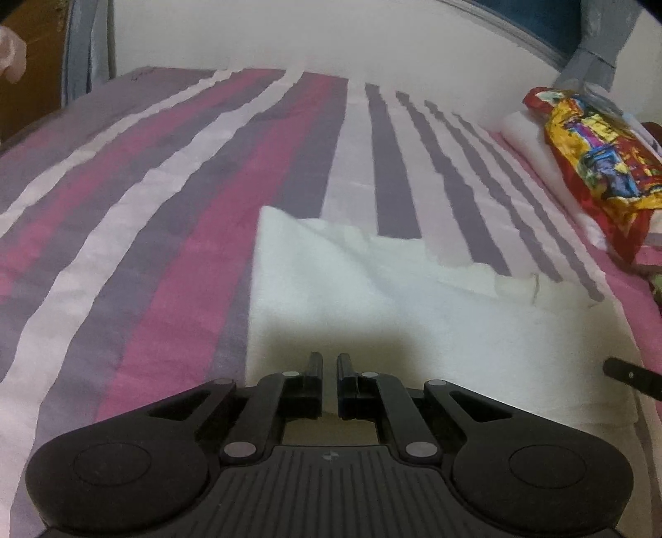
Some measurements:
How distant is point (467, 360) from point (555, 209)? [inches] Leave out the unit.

21.1

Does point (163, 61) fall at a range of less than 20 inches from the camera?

No

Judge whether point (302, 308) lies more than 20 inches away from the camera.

No

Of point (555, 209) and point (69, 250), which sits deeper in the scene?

point (555, 209)

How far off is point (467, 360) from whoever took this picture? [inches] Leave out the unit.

8.1

